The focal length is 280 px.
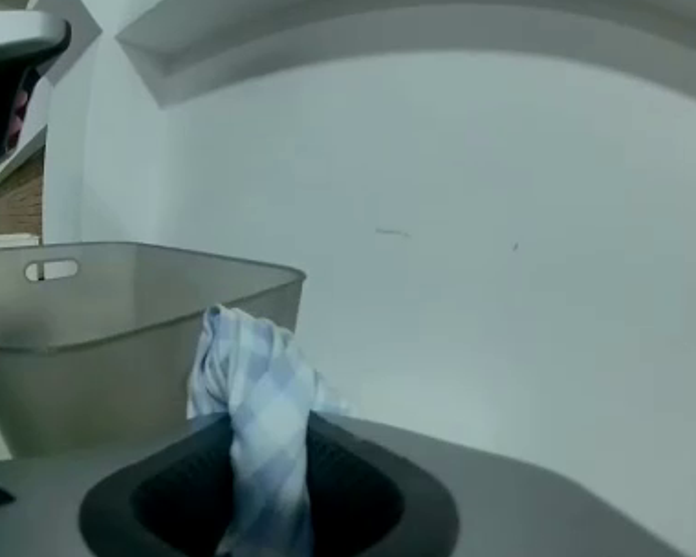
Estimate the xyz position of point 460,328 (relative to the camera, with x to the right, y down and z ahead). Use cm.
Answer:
(16.7, 7.2, 41.1)

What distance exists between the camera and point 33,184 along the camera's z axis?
0.918m

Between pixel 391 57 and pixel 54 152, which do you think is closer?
pixel 391 57

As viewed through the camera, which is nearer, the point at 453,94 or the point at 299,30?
the point at 453,94

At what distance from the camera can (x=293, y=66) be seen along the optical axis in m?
0.427

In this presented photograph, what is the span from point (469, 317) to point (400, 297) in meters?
0.105

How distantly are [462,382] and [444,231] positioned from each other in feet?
0.738

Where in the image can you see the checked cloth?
[246,365]

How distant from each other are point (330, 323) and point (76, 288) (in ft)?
1.341

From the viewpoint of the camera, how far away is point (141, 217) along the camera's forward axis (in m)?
0.539

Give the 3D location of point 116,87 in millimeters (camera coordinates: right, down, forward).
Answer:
(-487, -447, 403)

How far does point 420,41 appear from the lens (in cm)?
36.5

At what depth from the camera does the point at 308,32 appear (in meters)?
0.407

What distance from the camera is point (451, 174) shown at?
0.388 meters

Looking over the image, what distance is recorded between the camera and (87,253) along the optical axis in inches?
11.31

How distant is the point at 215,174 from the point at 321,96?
0.264 metres

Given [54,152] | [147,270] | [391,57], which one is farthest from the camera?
[54,152]

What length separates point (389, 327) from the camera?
0.442 metres
